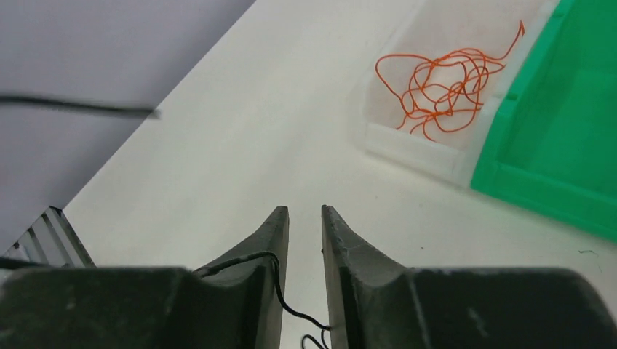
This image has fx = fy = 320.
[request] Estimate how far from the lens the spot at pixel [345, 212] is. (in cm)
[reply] 32.3 cm.
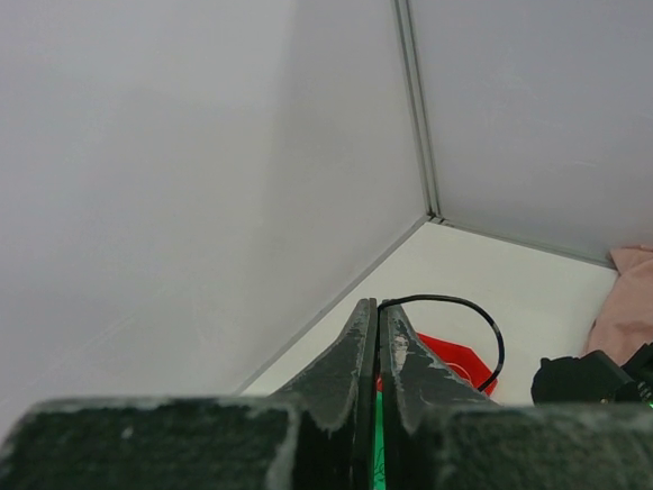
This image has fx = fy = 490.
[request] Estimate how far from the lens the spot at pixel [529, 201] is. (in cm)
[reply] 98.5 cm.
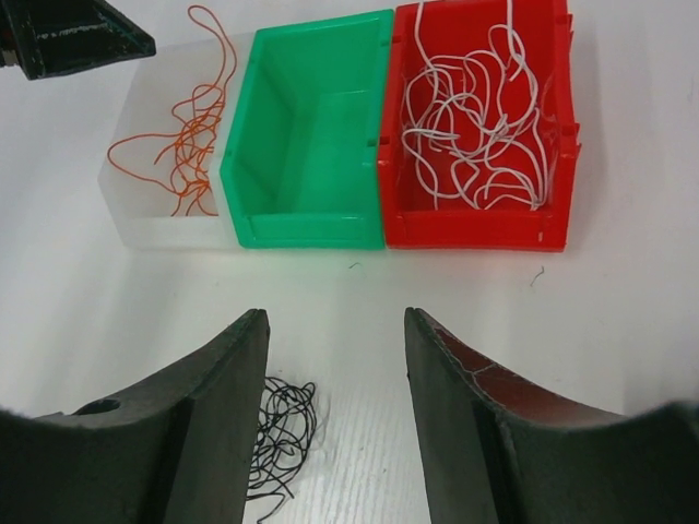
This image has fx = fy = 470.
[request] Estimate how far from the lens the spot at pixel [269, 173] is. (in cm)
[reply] 40.3 cm.
